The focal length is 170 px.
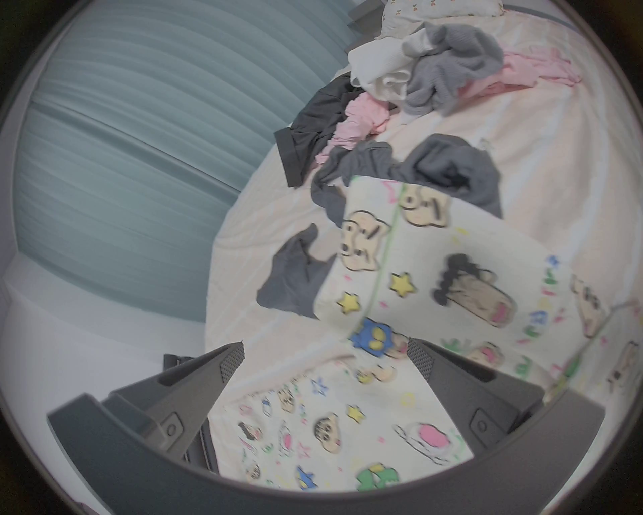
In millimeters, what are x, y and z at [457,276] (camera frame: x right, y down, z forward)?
(97, 13, 102)

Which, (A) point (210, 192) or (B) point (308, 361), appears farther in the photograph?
(A) point (210, 192)

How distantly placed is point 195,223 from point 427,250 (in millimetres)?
1497

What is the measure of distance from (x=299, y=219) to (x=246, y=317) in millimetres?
251

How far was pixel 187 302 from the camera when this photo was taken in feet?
5.09

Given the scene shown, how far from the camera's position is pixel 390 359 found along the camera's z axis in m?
0.13

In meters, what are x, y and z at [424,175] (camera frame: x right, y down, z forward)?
(0.100, -0.080, 0.142)

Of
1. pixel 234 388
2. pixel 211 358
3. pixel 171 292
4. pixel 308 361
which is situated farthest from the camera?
pixel 171 292

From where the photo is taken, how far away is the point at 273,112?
89.7 centimetres

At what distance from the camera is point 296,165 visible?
1.111 feet

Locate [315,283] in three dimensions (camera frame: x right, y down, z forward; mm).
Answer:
(-6, 29, 197)

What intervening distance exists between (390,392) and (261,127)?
52.83 inches

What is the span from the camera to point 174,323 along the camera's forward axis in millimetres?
1535

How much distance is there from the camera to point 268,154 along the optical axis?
0.83 meters

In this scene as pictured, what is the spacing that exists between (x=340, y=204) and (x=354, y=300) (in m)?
0.11

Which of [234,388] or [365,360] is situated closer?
[365,360]

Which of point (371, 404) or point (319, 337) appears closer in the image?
point (371, 404)

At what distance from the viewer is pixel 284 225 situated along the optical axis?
36.7 centimetres

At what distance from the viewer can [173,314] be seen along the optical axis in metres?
1.55

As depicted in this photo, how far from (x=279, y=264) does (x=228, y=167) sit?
1.10 meters

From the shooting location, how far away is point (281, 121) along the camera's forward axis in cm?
95.4

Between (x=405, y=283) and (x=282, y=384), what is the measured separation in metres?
0.22

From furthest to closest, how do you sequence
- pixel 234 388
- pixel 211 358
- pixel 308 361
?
pixel 234 388
pixel 308 361
pixel 211 358
